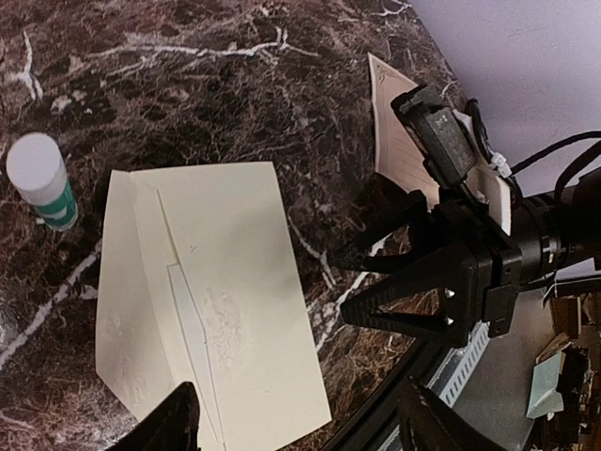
(1) With only rightward moves allowed in the camera's view, which of the bottle @ [36, 171] or the envelope @ [201, 300] should be moved to close the gap between them?
Solution: the bottle
(2) Suppose someone insists the envelope @ [201, 300] is not farther from the camera than the bottle @ [36, 171]. Are they wrong or right?
Solution: wrong
(3) Reading the picture downward from its upper edge, which comes last, the envelope @ [201, 300] or the bottle @ [36, 171]?
Solution: the envelope
(4) In a nearest-first ordering of the envelope @ [201, 300] and the bottle @ [36, 171] by distance from the camera, would placing the bottle @ [36, 171] first be correct or wrong?
Solution: correct
(5) Which way should the envelope @ [201, 300] slide to get farther from the centre of the photo, right or left?
Solution: left
(6) Does the left side of the frame lie nearer to the bottle @ [36, 171] than the right side does?
Solution: yes
